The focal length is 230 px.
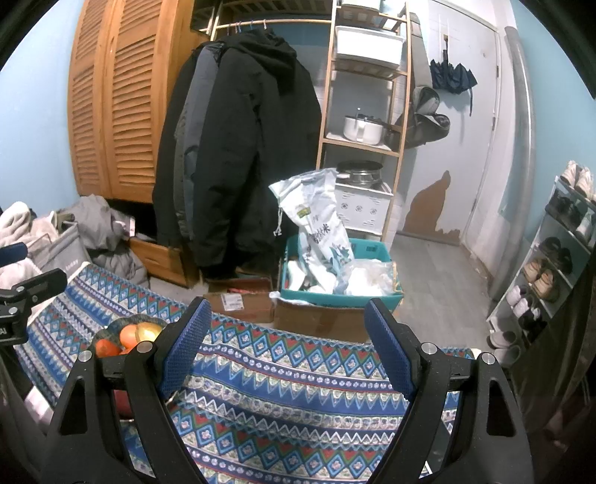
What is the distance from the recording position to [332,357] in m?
0.402

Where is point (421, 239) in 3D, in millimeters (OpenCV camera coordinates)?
(1069, -10, 1632)

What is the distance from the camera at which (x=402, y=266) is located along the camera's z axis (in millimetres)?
1327

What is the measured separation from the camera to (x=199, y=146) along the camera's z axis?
22.39 inches

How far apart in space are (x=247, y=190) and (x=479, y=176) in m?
1.738

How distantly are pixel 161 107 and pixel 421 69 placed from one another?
946 millimetres

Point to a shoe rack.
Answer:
[551, 268]

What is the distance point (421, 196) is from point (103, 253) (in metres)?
1.984

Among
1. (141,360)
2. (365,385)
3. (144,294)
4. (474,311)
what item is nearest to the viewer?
(141,360)

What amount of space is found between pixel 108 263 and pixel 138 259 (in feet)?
0.583

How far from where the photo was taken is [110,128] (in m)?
0.649

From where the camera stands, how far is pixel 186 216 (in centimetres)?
68.0

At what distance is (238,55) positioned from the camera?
19.38 inches

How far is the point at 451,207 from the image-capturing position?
146.1 cm

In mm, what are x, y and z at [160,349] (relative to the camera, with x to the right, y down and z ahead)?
(-48, 41, 69)

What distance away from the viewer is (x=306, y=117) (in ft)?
2.520

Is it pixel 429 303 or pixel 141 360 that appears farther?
pixel 429 303

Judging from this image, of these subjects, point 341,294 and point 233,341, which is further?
point 341,294
